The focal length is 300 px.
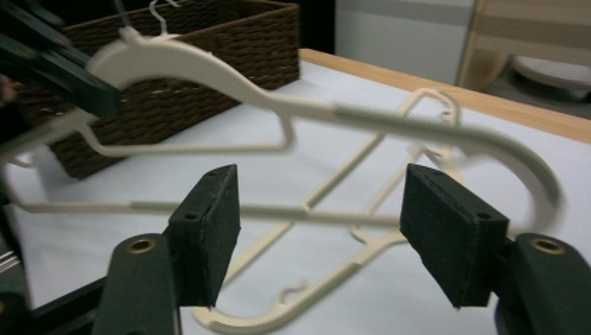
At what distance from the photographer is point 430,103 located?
1.379 feet

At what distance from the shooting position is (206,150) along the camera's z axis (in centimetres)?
38.1

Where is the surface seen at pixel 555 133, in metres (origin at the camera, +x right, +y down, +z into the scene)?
(0.325, -0.042, 0.375)

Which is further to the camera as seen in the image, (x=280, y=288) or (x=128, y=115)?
(x=128, y=115)

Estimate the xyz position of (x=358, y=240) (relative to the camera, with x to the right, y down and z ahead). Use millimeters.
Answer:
(55, 63, 260)

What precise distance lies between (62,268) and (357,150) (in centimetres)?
31.7

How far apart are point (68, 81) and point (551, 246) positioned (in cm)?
22.4

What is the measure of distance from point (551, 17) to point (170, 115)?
1.37 m

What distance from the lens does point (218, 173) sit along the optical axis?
95 mm

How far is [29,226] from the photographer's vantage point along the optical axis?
315mm

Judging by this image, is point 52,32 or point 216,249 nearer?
point 216,249

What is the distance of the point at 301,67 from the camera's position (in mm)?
571

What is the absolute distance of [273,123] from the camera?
425mm

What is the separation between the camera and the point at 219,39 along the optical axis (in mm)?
403

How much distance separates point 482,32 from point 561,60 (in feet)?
0.98

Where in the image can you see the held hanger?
(278, 103)

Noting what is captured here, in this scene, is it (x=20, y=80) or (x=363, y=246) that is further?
(x=363, y=246)

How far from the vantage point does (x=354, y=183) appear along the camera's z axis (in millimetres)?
316
